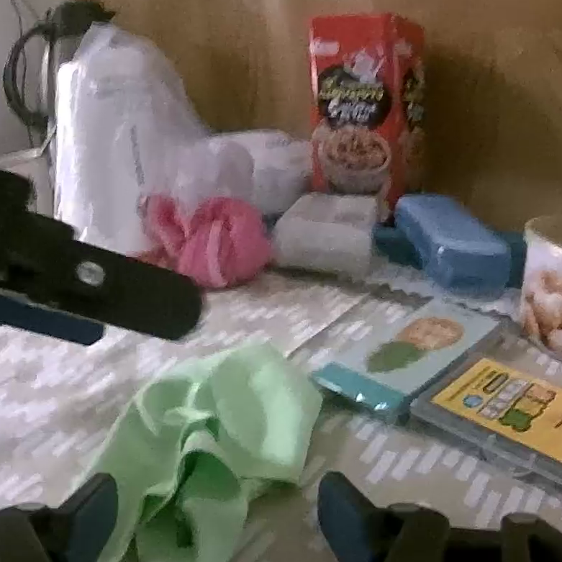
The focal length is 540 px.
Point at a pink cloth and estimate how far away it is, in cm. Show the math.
Pixel: (219, 246)
Opposite edges: (153, 241), (269, 244)
Size in the image = √((269 - 153)² + (244 - 241)²) = 116 px
Real size ≈ 7.3 cm
Depth = focal length × real size / size in the image = 540 × 7.3 / 116 = 34.0 cm
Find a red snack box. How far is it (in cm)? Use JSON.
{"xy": [367, 68], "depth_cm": 39.0}
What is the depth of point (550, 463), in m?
0.149
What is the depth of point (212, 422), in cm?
17.8
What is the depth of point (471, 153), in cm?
46.2
